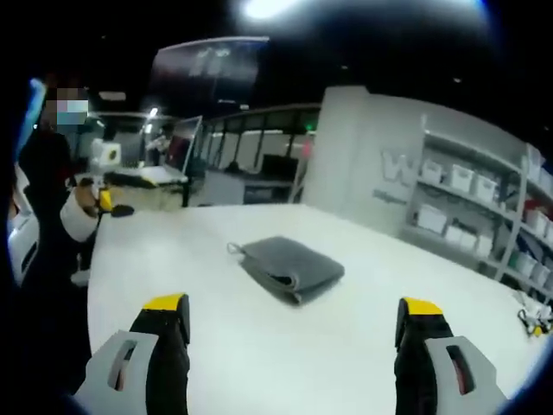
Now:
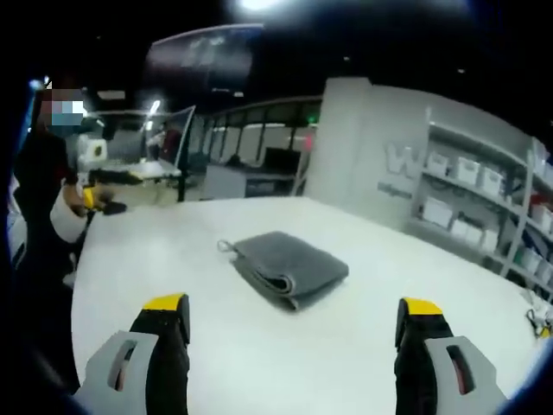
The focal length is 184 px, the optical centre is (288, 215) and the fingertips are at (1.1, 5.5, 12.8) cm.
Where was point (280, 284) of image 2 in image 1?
[286, 281]
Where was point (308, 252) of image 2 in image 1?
[309, 254]
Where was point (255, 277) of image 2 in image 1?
[263, 276]
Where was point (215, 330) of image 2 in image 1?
[219, 328]
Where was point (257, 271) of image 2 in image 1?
[265, 271]
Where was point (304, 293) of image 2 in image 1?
[307, 288]
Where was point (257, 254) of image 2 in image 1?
[266, 255]
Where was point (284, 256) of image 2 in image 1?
[288, 257]
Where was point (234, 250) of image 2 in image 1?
[242, 252]
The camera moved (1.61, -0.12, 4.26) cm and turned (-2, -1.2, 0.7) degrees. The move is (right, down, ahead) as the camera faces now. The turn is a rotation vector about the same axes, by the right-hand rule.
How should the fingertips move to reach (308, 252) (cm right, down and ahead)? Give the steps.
In image 1: (309, 254)
Lens distortion: small
Without the rotation = (309, 254) rotated by (2, 1.2, -0.7) degrees = (313, 247)
Parallax in x = 313 - 308 = 5 px, too small to triangulate
Depth: about 38.1 cm
Right of the camera: about 4.4 cm
Down from the camera: about 7.7 cm
From the fingertips = (right, down, depth) - fingertips = (4.4, 7.7, 38.1) - (1.1, 5.5, 12.8) = (3.3, 2.2, 25.3) cm
Between the fingers? no
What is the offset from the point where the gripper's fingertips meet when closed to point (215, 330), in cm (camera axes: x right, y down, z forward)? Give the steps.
In image 1: (219, 328)
Lens distortion: too large to triangulate
Depth: about 19.8 cm
Right of the camera: about -9.8 cm
Down from the camera: about 15.6 cm
From the fingertips = (right, down, depth) - fingertips = (-9.8, 15.6, 19.8) - (1.1, 5.5, 12.8) = (-10.9, 10.1, 7.0) cm
Between the fingers? no
